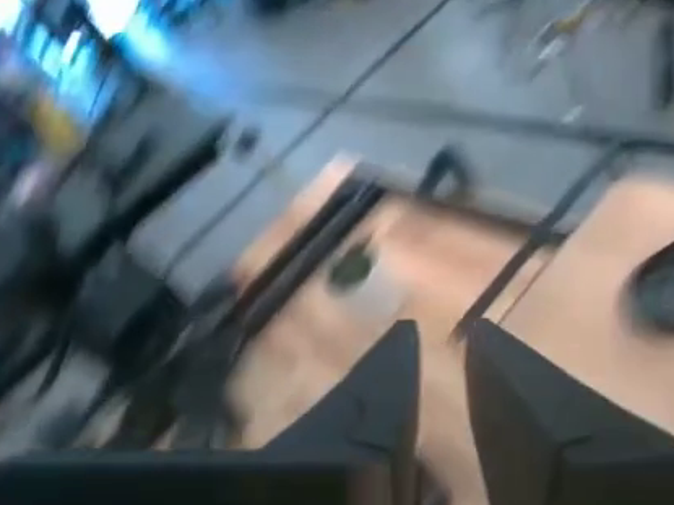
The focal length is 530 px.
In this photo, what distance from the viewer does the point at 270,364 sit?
0.691m

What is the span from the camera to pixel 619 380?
29.8cm

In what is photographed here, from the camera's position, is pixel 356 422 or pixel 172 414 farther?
pixel 172 414

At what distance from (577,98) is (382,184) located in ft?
5.222

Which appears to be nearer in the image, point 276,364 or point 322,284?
point 276,364

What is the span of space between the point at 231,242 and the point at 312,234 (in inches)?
72.82

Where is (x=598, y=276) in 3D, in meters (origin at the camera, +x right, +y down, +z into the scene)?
(0.184, 0.017, 0.353)

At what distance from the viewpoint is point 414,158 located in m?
2.308

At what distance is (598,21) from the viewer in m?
2.290

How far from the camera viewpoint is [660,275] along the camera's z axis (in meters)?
0.310

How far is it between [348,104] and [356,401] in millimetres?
3034

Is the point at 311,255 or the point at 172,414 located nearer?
the point at 172,414

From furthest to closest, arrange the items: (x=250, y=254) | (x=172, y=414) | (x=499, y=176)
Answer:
(x=499, y=176)
(x=250, y=254)
(x=172, y=414)

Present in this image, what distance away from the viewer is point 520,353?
0.084 m

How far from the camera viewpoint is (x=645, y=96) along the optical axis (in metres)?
1.824

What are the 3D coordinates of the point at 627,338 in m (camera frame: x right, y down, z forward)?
(0.183, 0.054, 0.313)

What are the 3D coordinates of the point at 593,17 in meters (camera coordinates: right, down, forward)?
(1.201, -1.104, 2.333)

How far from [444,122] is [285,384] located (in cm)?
195.6

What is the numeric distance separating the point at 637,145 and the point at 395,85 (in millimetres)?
1477

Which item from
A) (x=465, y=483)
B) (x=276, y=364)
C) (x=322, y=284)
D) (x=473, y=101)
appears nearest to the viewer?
(x=465, y=483)

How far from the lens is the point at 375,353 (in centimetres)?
8.6

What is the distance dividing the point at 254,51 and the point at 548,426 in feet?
15.366

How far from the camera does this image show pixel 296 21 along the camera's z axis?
4.312 meters
